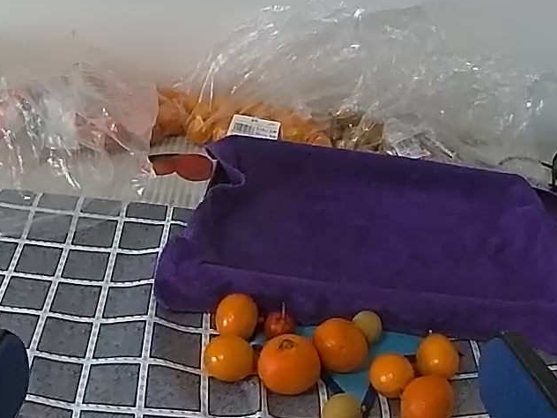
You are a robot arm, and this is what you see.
| the orange at (289, 365) width across | 0.041 meters |
| the orange at (289, 365) depth estimate | 0.338 meters |
| the purple towel at (465, 253) depth value | 0.483 meters |
| dist the purple towel at (465, 253) to the orange at (289, 365) | 0.234 meters |
